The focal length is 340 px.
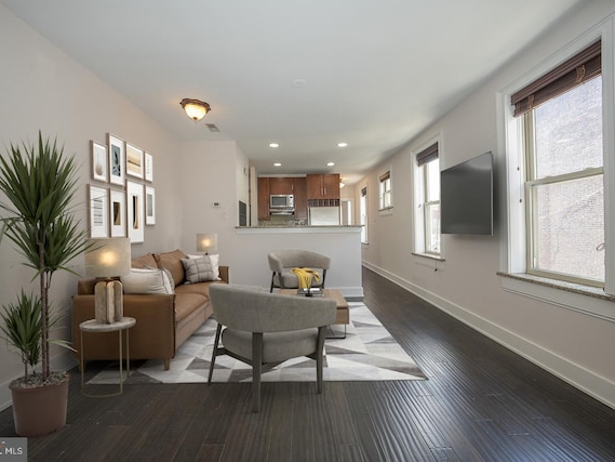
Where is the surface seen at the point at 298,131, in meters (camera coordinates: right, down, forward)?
(-0.14, -1.53, 5.26)

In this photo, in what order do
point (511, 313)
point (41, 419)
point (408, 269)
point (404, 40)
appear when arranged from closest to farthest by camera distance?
point (41, 419)
point (404, 40)
point (511, 313)
point (408, 269)

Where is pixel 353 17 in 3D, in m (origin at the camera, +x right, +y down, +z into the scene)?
(0.33, -1.54, 2.48)

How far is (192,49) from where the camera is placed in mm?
2824

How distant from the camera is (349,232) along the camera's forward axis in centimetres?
583

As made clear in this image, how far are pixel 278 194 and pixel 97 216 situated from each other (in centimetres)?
590

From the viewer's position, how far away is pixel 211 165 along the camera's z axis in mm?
5816

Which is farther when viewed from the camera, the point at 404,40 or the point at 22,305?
the point at 404,40

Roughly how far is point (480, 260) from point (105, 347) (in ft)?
12.4

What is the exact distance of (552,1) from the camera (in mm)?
2393

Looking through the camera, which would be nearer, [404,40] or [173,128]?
[404,40]

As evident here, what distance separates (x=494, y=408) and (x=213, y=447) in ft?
5.71

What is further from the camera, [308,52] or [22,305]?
[308,52]

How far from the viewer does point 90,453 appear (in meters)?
1.74

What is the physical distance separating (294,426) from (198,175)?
469 centimetres

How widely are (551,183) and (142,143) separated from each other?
4434 millimetres

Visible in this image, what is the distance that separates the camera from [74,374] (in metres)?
2.72

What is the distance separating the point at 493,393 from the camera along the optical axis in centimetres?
242

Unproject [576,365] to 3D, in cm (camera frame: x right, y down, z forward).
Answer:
(195, 97, 254)

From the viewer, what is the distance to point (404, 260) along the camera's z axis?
6.48 m

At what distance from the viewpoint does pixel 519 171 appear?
10.9 feet

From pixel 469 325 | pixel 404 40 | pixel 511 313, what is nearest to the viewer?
pixel 404 40

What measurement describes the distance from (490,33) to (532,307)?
2295mm
